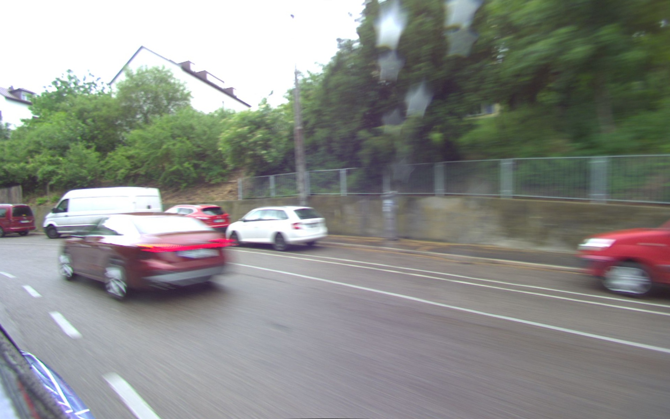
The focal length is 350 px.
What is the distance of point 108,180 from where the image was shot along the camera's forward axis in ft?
90.8

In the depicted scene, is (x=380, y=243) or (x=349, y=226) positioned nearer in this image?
(x=380, y=243)

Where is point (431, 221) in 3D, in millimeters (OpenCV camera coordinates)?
(3590, 452, 12317)

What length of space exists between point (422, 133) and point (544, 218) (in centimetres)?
490

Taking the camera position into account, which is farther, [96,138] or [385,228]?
[96,138]

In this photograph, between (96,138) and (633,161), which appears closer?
(633,161)

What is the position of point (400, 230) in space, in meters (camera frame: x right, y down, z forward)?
(2.65, 0.80, 13.15)

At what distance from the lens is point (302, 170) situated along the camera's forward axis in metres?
16.7

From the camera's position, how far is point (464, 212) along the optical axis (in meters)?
11.5

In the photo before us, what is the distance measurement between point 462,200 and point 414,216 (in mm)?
1868

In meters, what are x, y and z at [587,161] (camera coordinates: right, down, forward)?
(7.23, -1.27, 9.78)

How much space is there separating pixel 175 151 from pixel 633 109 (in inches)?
927

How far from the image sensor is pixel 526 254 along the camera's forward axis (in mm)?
9056

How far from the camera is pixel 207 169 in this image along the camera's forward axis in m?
23.2

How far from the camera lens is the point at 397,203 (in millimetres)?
13285

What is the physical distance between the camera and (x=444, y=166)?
554 inches

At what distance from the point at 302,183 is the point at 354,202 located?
3.07 meters

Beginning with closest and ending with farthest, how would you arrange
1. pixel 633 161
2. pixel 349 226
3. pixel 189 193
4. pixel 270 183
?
1. pixel 633 161
2. pixel 349 226
3. pixel 270 183
4. pixel 189 193

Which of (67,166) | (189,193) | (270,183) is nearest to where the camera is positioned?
(270,183)

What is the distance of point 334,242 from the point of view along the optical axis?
1257 centimetres

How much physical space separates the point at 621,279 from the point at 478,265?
298cm

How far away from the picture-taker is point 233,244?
5.34 m

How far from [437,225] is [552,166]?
3.92 m
